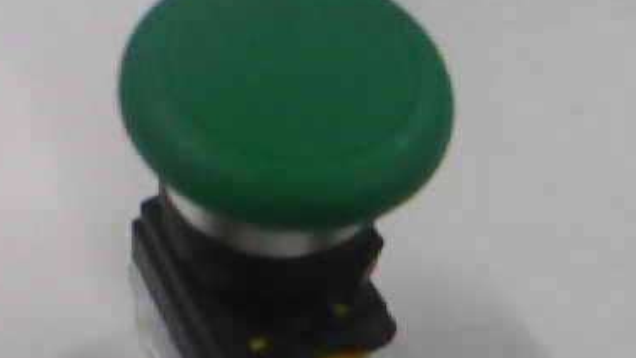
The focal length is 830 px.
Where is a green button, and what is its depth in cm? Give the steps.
Position in the image: (285, 98)
Edges: (120, 97), (451, 97)
Span in the image = 451 - 120 = 331 px
Real span ~ 3.7 cm
Depth = focal length * real span / span in the image = 830 * 3.7 / 331 = 9.3 cm
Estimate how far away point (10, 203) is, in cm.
17.1
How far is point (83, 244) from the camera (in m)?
0.167
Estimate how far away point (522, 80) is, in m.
0.201
